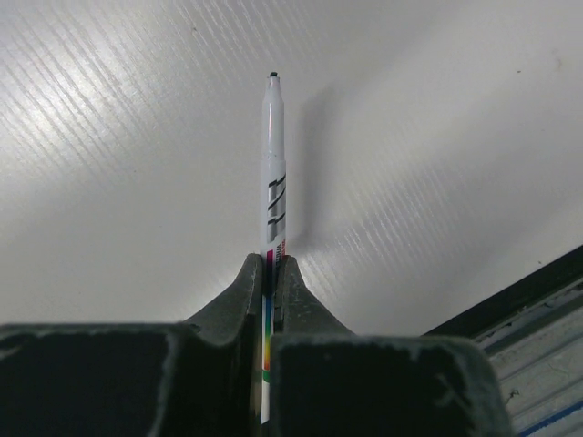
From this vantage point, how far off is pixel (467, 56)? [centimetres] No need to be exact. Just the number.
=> 16
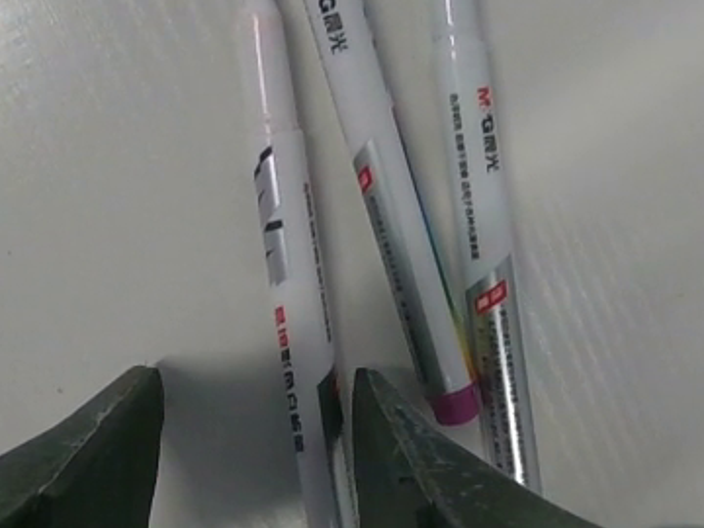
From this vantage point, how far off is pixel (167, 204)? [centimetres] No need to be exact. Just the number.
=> 14
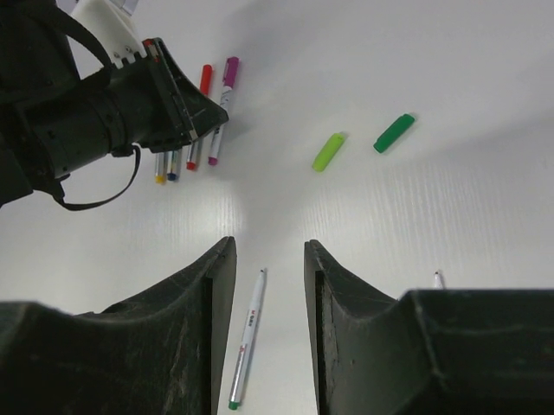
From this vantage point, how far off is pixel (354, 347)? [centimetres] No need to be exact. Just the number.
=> 7
